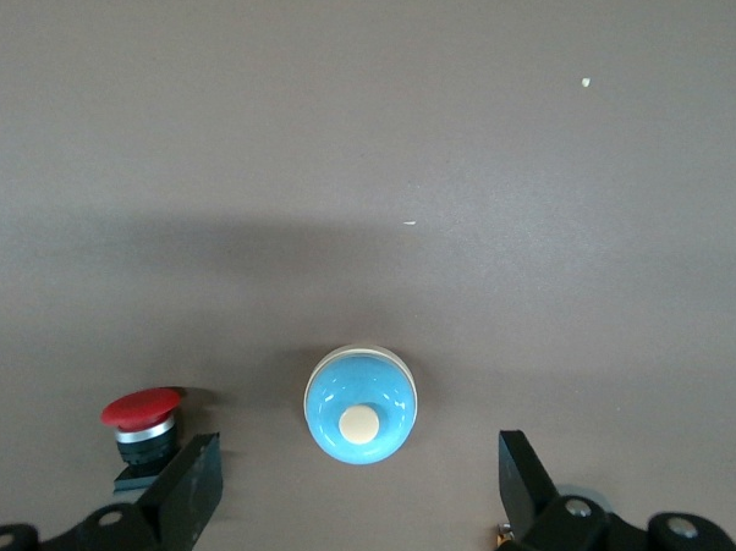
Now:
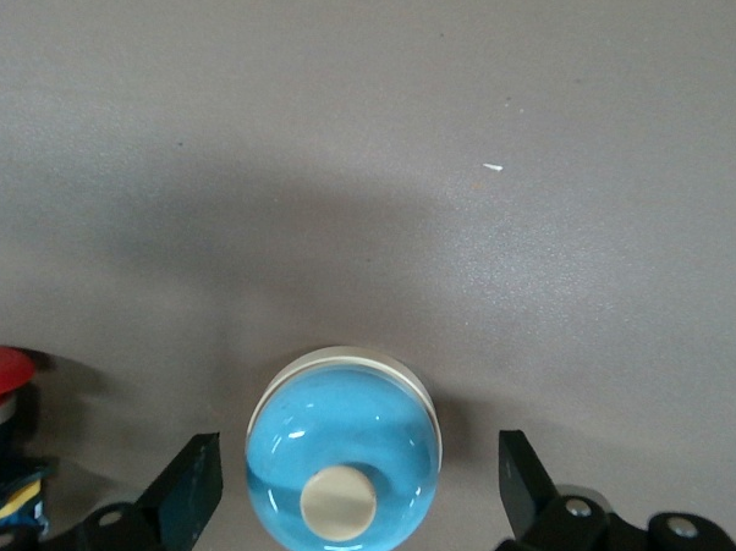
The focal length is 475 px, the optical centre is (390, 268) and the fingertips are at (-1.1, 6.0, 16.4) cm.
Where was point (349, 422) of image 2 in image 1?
[357, 383]
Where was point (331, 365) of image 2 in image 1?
[343, 356]
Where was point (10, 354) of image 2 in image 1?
[164, 391]
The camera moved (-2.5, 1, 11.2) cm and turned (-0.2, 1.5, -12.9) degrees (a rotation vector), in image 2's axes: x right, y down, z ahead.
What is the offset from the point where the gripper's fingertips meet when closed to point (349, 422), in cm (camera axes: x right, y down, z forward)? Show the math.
In image 1: (357, 383)
Lens distortion: small
Corrected for the turn = (357, 383) rotated by (0.2, -1.5, 12.9) degrees = (320, 370)
Disparity in y = 370 - 422 = -52 px
Pixels from centre = 370 - 268 = 102 px
Depth = (focal length * move down - pixels from centre * move ahead) / disparity = (475 * 1 - 102 * 11.2) / (-52) = (475 - 1142.4) / (-52) = -667.4 / (-52) = 12.8 cm
Right of the camera = (x - centre x) * depth / focal length = (349 - 390) * 12.8 / 475 = -1.1 cm
Down from the camera = (y - centre y) * depth / focal length = (422 - 268) * 12.8 / 475 = 4.1 cm
Offset = (right, down, depth) - fingertips = (-1.1, 4.1, 12.8) - (-1.1, 6.0, 16.4) = (0.0, -1.9, -3.6) cm
Between the fingers? no
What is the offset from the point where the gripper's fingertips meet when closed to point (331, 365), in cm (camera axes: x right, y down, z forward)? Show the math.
In image 1: (343, 356)
Lens distortion: small, but the point shifts too little to triangulate reliably
Estimated depth ≈ 14.7 cm
Right of the camera = (x - centre x) * depth / focal length = (331 - 390) * 14.7 / 475 = -1.8 cm
Down from the camera = (y - centre y) * depth / focal length = (365 - 268) * 14.7 / 475 = 3.0 cm
Offset = (right, down, depth) - fingertips = (-1.8, 3.0, 14.7) - (-1.1, 6.0, 16.4) = (-0.7, -3.0, -1.7) cm
Between the fingers? no
